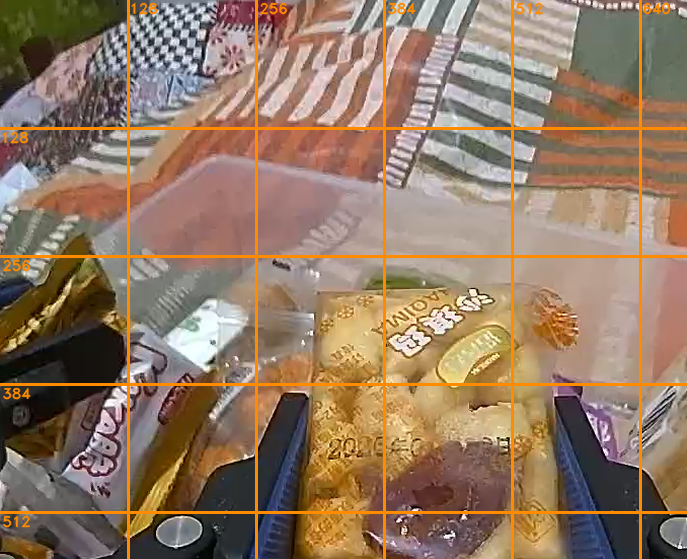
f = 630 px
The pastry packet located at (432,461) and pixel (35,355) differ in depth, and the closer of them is the pastry packet located at (432,461).
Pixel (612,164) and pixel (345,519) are 362 millimeters apart.
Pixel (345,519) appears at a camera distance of 92 millimeters.
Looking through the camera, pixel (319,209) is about 240 millimeters away.
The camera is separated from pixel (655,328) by 182 millimeters.
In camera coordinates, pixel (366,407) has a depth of 105 millimeters.
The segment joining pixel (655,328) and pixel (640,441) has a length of 43 millimeters.
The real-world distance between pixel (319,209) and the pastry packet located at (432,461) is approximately 156 millimeters.
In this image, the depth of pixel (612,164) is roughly 385 millimeters.
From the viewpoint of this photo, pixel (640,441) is 156 millimeters away.
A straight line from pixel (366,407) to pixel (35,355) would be 79 millimeters long.
